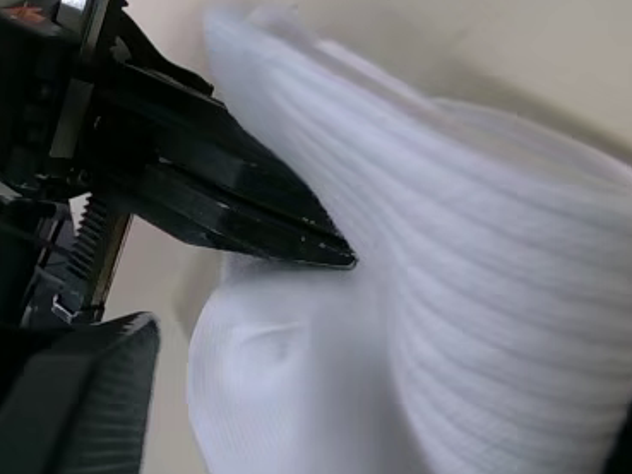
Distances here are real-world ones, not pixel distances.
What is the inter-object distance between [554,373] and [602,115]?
6.0 centimetres

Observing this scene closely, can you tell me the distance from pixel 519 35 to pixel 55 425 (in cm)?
11.2

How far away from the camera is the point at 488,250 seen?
7.0 cm

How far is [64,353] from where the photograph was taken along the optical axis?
77 millimetres

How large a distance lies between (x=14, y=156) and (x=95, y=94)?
0.99 inches

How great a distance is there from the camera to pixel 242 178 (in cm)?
15.1

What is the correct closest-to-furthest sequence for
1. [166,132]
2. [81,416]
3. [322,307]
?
1. [81,416]
2. [322,307]
3. [166,132]

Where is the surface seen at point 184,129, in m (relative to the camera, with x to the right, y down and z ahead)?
(-0.031, -0.025, 0.159)

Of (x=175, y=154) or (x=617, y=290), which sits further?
(x=175, y=154)

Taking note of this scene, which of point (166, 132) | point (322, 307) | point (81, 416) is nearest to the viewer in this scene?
point (81, 416)

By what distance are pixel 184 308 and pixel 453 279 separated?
0.163 metres

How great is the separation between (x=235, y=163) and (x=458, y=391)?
0.091 m

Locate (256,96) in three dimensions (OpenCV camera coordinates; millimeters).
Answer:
(-11, -25, 119)

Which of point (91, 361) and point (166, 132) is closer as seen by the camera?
point (91, 361)

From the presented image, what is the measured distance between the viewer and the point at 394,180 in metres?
0.080

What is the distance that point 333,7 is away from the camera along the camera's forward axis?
19.5cm

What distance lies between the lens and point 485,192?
0.230 ft

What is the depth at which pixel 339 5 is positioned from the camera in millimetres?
192

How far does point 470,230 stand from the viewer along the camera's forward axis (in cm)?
7.1

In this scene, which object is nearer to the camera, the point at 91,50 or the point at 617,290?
the point at 617,290

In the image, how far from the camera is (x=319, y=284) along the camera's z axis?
0.135 metres

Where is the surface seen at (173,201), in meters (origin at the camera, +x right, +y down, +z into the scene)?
(-0.035, -0.009, 0.164)
